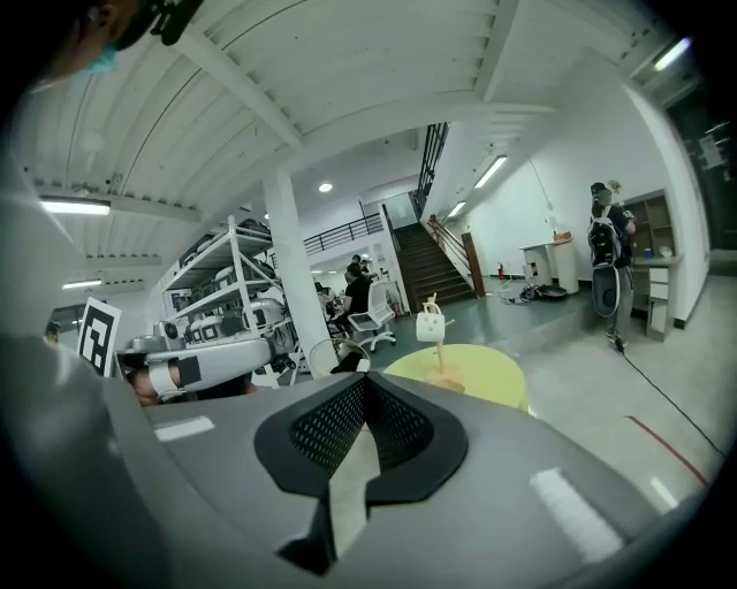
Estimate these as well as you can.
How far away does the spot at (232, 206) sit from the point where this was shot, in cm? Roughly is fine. 177
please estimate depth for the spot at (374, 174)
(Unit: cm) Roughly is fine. 635
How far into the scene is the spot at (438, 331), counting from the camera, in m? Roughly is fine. 0.53
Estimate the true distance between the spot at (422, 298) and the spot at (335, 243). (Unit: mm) 5648
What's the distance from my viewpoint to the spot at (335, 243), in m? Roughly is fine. 7.93
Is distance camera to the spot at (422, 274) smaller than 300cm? No
